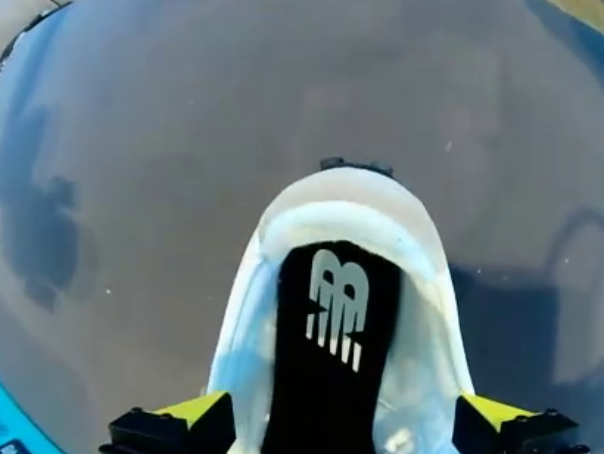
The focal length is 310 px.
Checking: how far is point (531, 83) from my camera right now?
I'd estimate 180 mm.
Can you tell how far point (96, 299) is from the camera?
The camera is 227 mm from point (96, 299).
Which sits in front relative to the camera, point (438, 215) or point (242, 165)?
Point (438, 215) is closer to the camera.
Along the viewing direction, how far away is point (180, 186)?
Estimated at 220 mm.
